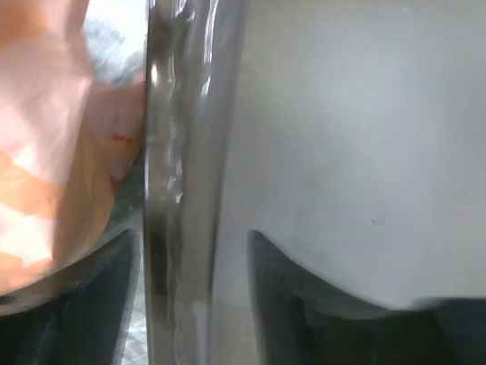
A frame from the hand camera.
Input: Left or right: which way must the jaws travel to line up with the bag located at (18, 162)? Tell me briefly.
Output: My answer: left.
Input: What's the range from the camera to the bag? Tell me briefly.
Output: Depth: 9.6 centimetres.
